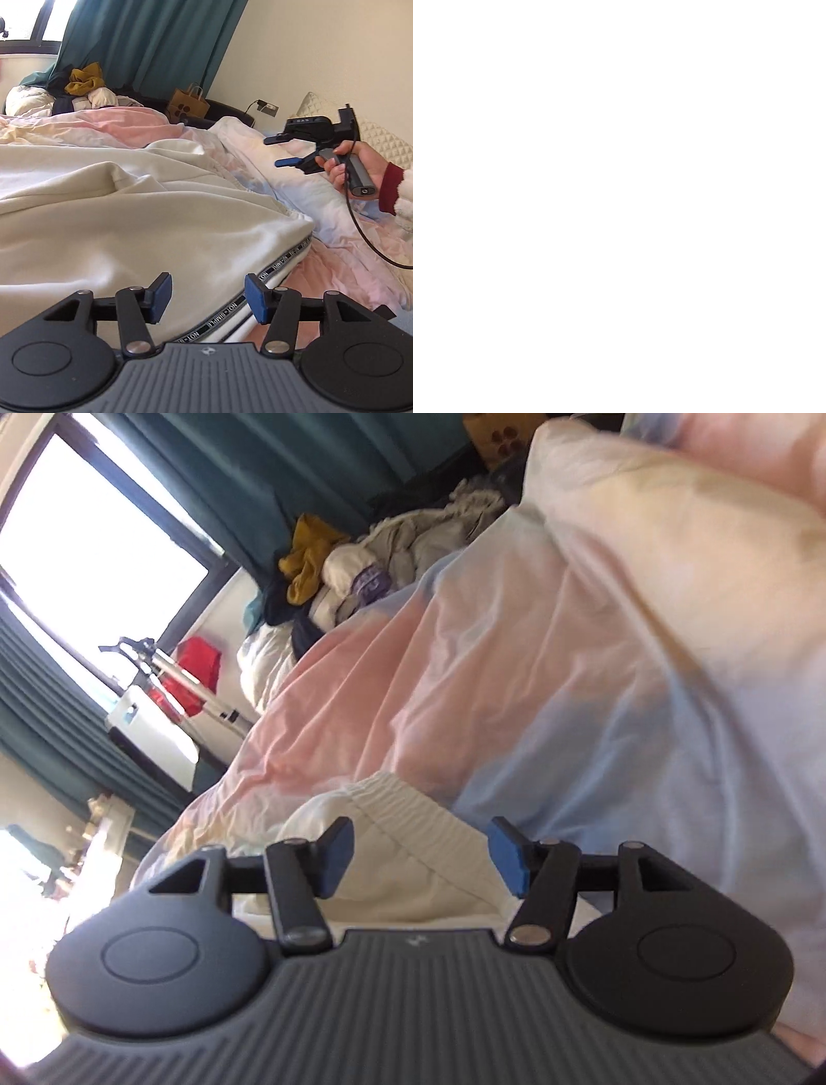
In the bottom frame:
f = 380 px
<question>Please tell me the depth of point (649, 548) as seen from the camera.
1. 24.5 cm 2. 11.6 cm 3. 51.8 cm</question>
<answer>1. 24.5 cm</answer>
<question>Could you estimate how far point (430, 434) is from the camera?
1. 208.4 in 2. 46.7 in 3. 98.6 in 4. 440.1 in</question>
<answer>2. 46.7 in</answer>
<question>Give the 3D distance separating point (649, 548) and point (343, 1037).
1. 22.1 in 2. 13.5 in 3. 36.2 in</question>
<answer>2. 13.5 in</answer>
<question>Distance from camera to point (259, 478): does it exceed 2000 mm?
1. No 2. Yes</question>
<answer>1. No</answer>
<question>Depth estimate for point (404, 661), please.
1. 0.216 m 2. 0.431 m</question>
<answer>2. 0.431 m</answer>
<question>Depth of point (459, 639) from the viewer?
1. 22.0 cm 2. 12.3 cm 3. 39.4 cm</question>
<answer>3. 39.4 cm</answer>
